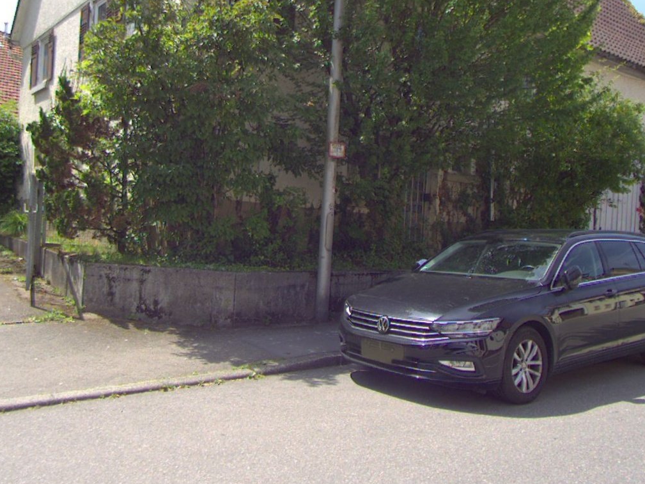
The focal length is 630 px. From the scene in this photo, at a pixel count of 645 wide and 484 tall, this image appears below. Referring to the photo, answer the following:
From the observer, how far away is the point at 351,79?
27.4 feet

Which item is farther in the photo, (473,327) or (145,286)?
(145,286)

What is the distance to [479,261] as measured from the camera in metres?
8.00

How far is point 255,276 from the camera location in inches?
316

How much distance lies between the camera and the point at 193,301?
782 centimetres

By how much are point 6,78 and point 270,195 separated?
1248 inches

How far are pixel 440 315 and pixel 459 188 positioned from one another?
8.41 meters

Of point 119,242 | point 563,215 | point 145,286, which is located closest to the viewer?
point 145,286

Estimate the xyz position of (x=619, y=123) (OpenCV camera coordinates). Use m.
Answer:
(5.08, -1.98, 11.82)

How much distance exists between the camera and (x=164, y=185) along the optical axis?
7984mm

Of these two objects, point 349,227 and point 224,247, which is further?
point 349,227

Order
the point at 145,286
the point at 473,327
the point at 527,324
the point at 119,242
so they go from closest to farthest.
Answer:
the point at 473,327 < the point at 527,324 < the point at 145,286 < the point at 119,242

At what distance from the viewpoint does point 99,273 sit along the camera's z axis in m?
7.92

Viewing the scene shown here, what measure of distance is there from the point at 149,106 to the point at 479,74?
176 inches

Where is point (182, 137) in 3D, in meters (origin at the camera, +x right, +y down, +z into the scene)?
(-1.82, -1.30, 7.97)

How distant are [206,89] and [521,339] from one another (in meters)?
4.33

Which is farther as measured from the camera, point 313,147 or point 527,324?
point 313,147

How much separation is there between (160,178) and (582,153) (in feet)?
25.9

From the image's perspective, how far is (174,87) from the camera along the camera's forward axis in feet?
25.5

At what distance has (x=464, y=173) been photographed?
13473mm

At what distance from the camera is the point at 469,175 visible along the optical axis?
12750 millimetres

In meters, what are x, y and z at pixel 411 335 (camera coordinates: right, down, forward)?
(0.76, 0.79, 5.75)

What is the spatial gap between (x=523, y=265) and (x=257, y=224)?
3453 millimetres
